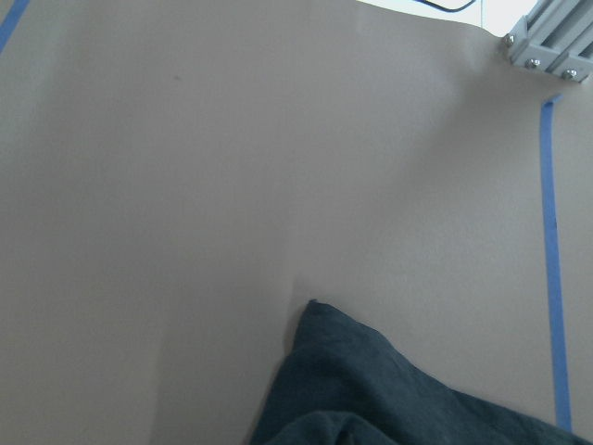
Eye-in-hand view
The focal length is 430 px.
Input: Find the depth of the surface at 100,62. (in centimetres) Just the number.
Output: 30.0
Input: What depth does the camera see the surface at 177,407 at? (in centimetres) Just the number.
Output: 23.0
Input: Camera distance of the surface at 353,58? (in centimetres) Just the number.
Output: 33.5
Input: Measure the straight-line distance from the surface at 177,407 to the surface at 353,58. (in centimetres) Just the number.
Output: 27.2
